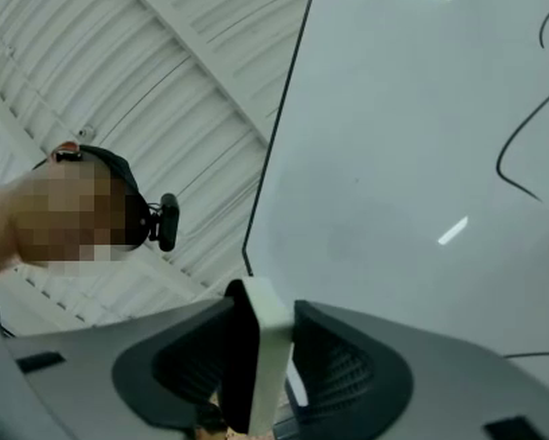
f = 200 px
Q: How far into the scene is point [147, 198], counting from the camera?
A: 156.5 centimetres
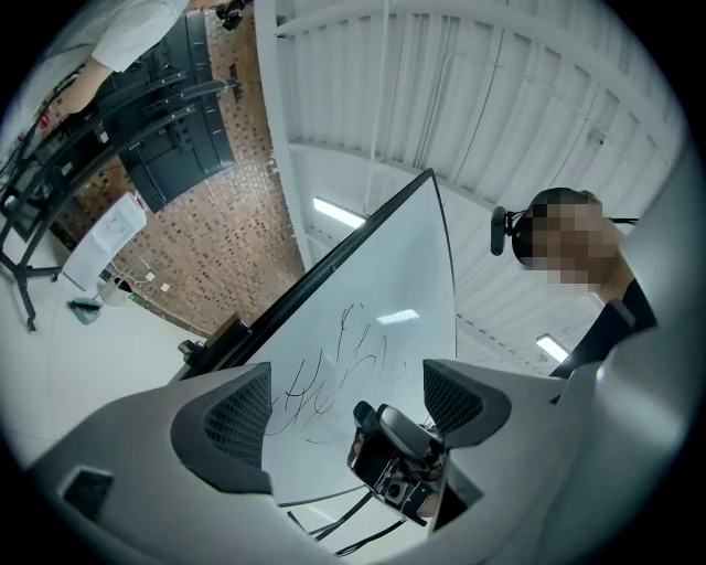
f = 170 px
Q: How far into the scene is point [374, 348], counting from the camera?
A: 29.2 centimetres
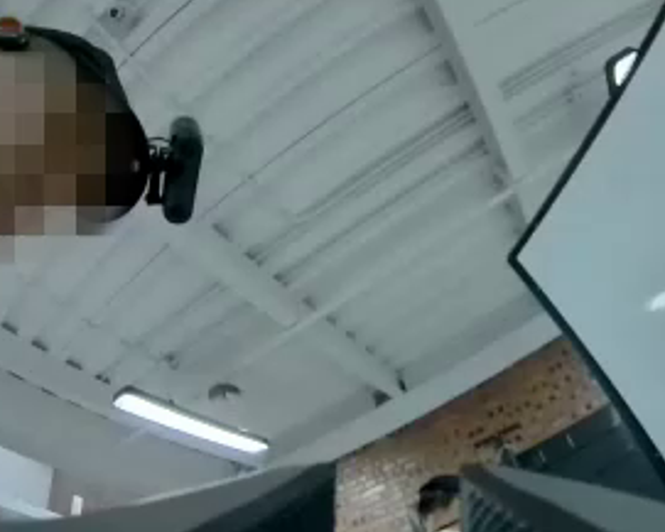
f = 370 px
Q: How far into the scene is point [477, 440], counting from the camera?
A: 239.7 centimetres
